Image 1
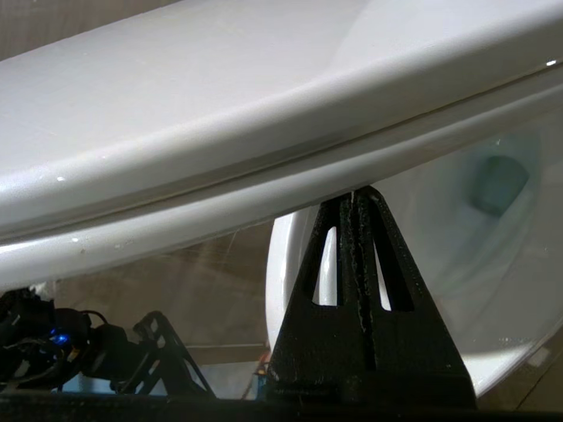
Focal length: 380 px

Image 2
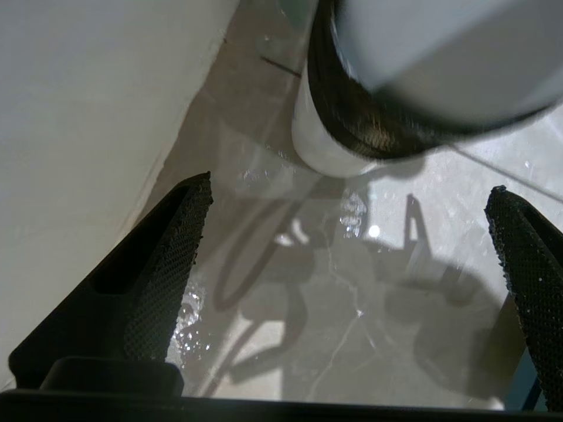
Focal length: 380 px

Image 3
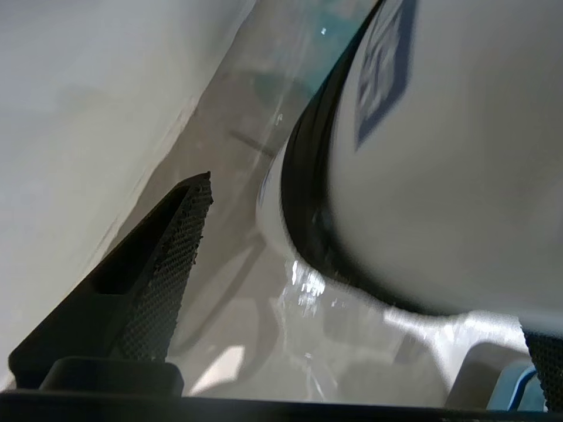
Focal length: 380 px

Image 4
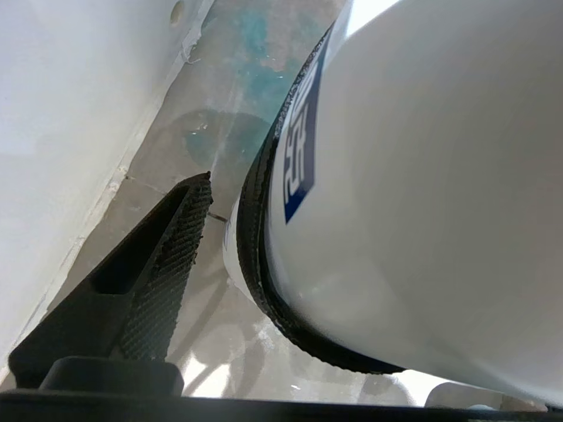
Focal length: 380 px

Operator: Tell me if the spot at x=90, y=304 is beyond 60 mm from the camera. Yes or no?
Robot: yes
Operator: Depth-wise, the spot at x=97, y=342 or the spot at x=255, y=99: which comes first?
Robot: the spot at x=97, y=342
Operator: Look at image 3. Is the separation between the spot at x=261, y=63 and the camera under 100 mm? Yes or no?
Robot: no
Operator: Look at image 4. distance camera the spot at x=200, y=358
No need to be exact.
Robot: 241 mm
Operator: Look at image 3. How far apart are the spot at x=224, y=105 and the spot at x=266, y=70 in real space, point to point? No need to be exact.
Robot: 38 mm
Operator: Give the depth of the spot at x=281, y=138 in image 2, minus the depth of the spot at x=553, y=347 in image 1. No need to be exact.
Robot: -315 mm
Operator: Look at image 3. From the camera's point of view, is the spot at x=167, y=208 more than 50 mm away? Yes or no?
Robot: yes
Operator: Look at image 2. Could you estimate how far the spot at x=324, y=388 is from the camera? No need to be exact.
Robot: 260 mm
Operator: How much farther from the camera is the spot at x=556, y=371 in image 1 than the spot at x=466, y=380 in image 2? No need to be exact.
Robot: 305 mm
